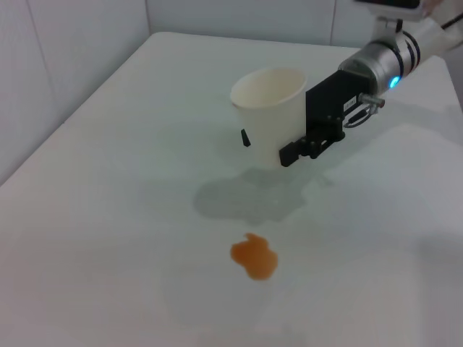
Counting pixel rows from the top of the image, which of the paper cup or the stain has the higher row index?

The stain.

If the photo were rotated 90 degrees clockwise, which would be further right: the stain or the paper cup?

The paper cup.

